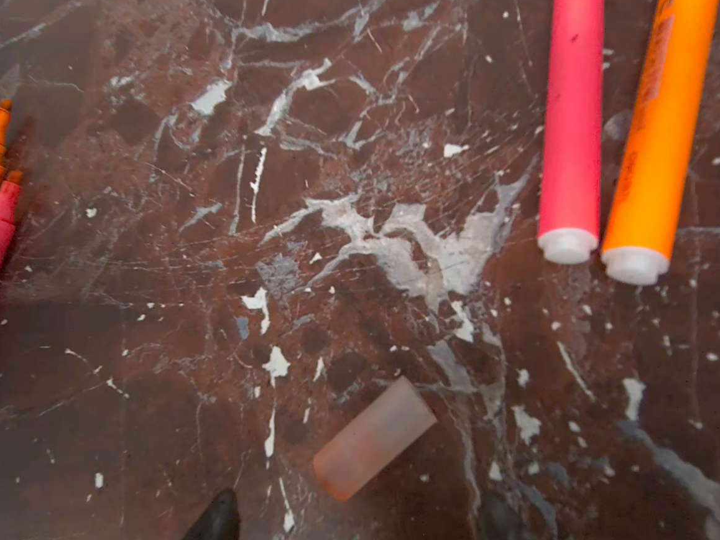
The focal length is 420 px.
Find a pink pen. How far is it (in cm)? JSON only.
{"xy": [568, 224], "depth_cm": 11.7}
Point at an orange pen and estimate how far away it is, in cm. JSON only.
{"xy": [643, 221], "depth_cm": 11.1}
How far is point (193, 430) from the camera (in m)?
0.153
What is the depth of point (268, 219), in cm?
16.8
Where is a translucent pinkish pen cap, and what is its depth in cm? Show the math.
Position in the image: (394, 420)
Edges: (321, 484), (420, 397)
Span in pixels = √((420 - 321)² + (484 - 397)²) = 132 px
True span ≈ 3.8 cm
Distance = focal length · true span / span in pixels = 420 · 3.8 / 132 = 12.1 cm
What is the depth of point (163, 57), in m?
0.219
